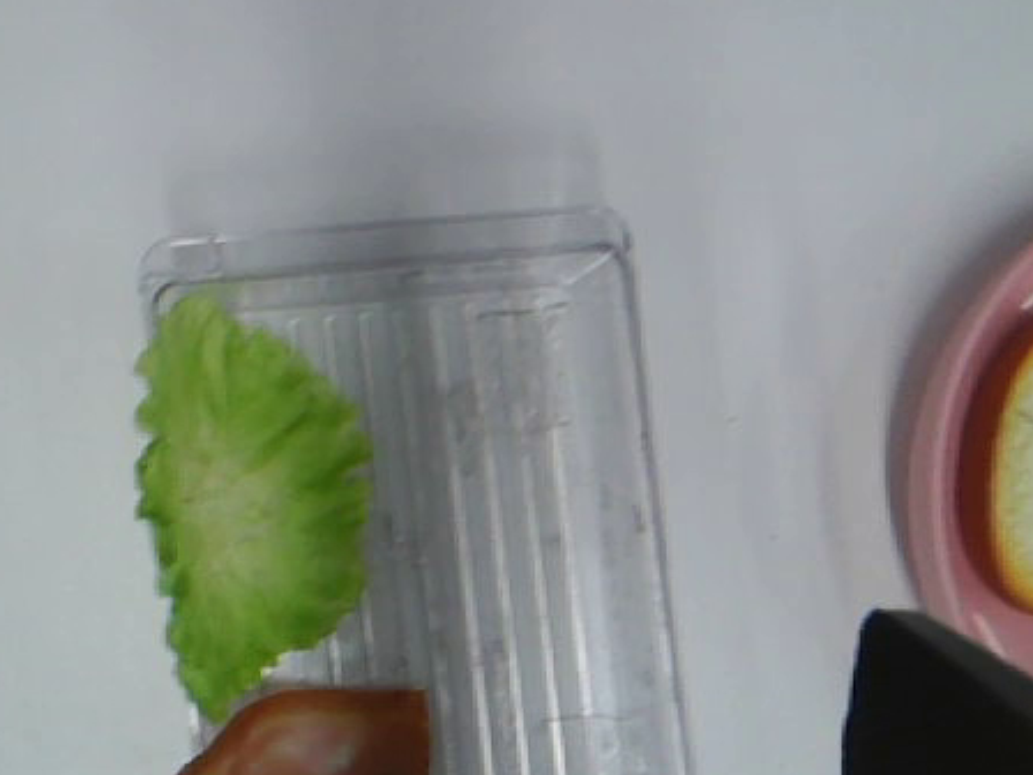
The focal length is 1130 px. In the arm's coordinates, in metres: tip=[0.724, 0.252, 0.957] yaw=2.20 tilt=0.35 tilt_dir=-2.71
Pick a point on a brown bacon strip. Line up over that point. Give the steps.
Brown bacon strip: pixel (314, 760)
Where the gripper would land: (338, 488)
Offset right in the image: about -0.006 m
Offset up in the image: about -0.081 m
Image right, in the arm's axes = (cos(yaw), sin(yaw)) = (cos(2.20), sin(2.20)) = (-0.589, 0.808)
Image up, in the arm's axes = (-sin(yaw), cos(yaw)) = (-0.808, -0.589)
Move = offset right * image right + offset up * image up = -0.006 * (-0.589, 0.808) + (-0.081) * (-0.808, -0.589) = (0.069, 0.043) m
Target = tip + move = (0.724, 0.252) + (0.069, 0.043) = (0.793, 0.295) m
Length of the move = sqrt(0.069^2 + 0.043^2) = 0.081 m
Lined up before moving (within 0.02 m)? 0.081 >= 0.02, so no
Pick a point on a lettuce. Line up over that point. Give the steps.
Lettuce: pixel (254, 490)
Where the gripper would land: (338, 488)
Offset right in the image: about -0.025 m
Offset up in the image: about 0.000 m
Image right, in the arm's axes = (cos(yaw), sin(yaw)) = (cos(2.20), sin(2.20)) = (-0.589, 0.808)
Image up, in the arm's axes = (-sin(yaw), cos(yaw)) = (-0.808, -0.589)
Move = offset right * image right + offset up * image up = -0.025 * (-0.589, 0.808) + 0.000 * (-0.808, -0.589) = (0.015, -0.020) m
Target = tip + move = (0.724, 0.252) + (0.015, -0.020) = (0.739, 0.232) m
Length of the move = sqrt(0.015^2 + (-0.020)^2) = 0.025 m
Lined up before moving (within 0.02 m)? 0.025 >= 0.02, so no
